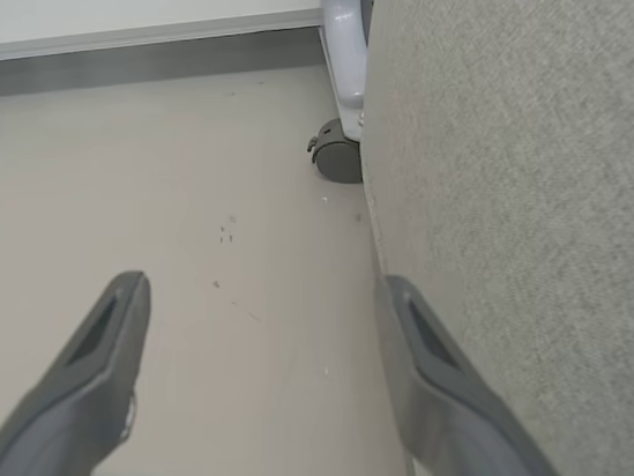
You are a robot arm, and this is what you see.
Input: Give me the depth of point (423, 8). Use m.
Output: About 0.264 m.
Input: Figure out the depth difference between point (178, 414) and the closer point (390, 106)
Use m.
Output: 0.115 m.
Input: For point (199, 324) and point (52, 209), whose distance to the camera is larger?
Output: Point (52, 209), I'd say.
